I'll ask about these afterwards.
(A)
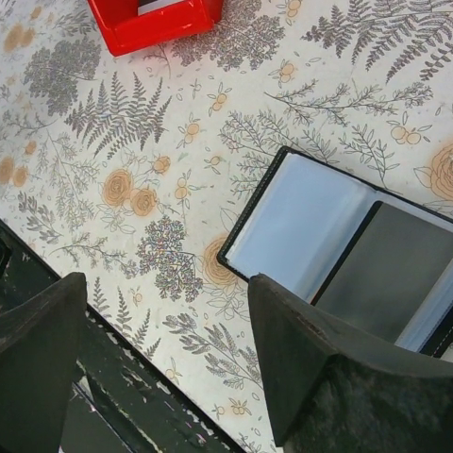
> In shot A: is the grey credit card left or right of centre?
Right.
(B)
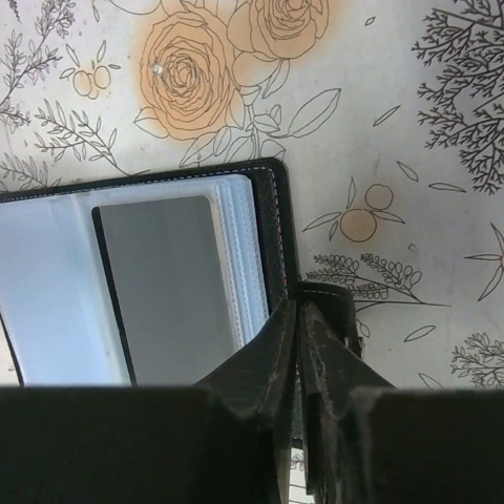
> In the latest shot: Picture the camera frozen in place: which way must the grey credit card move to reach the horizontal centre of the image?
Right.
